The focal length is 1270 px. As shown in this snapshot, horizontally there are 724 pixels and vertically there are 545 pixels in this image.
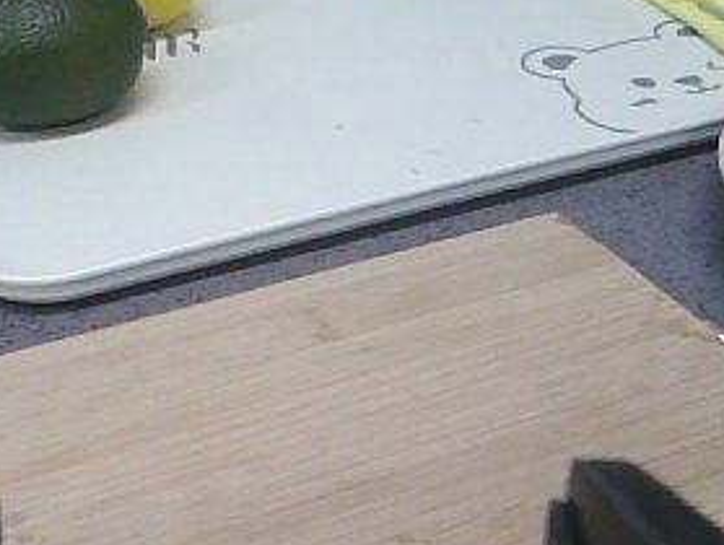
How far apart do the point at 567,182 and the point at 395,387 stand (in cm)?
15.8

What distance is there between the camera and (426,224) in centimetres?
44.4

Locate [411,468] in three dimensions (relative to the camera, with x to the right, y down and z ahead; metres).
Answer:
(0.012, 0.048, 0.315)

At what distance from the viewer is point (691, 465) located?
31.5cm

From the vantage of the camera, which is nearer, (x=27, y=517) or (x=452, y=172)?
(x=27, y=517)

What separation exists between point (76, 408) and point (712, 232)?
226mm

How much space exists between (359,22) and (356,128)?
11.4cm

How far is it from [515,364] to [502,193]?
0.125m

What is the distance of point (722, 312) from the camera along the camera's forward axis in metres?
0.399

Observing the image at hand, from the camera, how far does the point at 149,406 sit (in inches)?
13.15

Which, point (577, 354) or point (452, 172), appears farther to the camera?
point (452, 172)

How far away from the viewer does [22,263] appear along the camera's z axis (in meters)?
0.417

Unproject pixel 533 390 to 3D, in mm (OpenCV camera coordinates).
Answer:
(45, 31, 339)

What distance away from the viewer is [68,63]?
47.1cm

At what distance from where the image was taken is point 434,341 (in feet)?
1.175

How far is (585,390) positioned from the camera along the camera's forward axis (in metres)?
0.339

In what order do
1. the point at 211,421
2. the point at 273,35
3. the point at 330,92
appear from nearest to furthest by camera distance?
the point at 211,421, the point at 330,92, the point at 273,35

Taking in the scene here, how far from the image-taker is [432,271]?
1.276 ft

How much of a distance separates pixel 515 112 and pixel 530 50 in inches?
2.56

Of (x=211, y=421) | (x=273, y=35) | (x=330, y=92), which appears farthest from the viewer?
(x=273, y=35)

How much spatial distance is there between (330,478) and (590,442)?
0.065 m

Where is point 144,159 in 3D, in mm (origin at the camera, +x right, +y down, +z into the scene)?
(-83, -43, 482)
